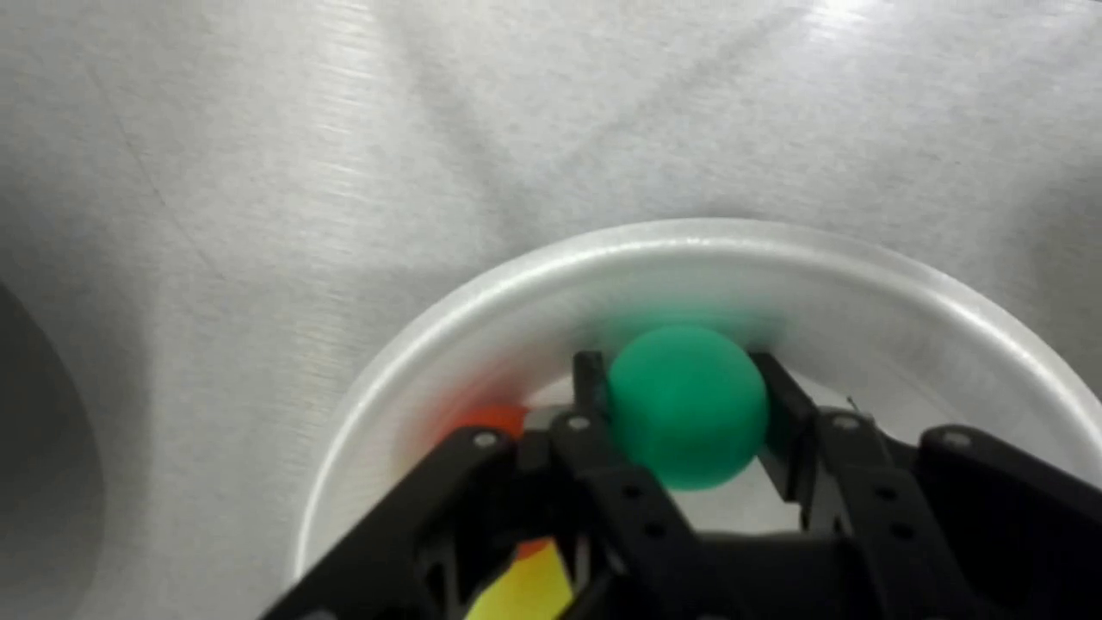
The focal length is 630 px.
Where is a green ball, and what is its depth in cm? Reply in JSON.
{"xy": [687, 408], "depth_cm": 14.1}
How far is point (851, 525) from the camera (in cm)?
9.1
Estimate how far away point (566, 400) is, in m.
0.179
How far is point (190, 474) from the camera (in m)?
0.203
